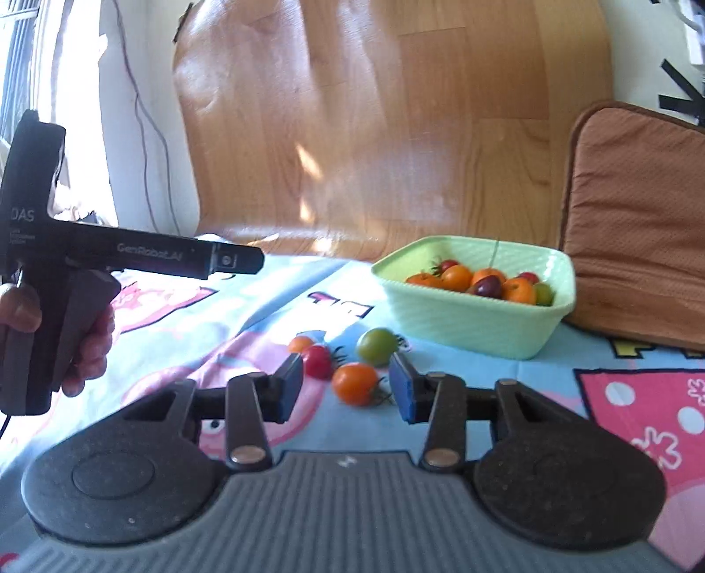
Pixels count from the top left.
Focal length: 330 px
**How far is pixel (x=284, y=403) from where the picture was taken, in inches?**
Around 3.7 inches.

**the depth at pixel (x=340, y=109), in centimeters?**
Roughly 42.6 centimeters.

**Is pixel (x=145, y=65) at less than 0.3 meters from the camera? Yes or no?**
No

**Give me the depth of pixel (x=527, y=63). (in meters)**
Pixel (x=527, y=63) sits about 0.268 meters away.

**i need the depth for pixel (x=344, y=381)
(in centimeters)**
20.1 centimeters or so.

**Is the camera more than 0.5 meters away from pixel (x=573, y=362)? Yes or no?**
No

